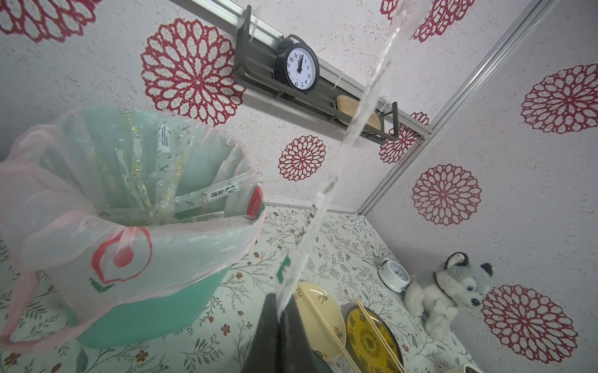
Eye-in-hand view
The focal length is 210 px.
i need the depth for the spot at [516, 84]
(Unit: meters) Just the number.
0.630
What is the distance between the camera and the spot at [190, 25] (meters)? Just the number.
0.388
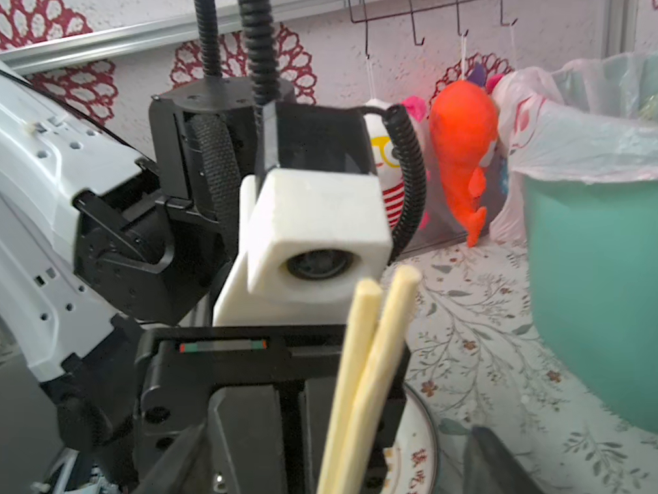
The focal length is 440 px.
i need the depth for the spot at [634, 459]
(Unit: meters) Just the number.
0.377
What is the distance between the camera and the spot at [630, 84] (meters)? Just the number.
0.429
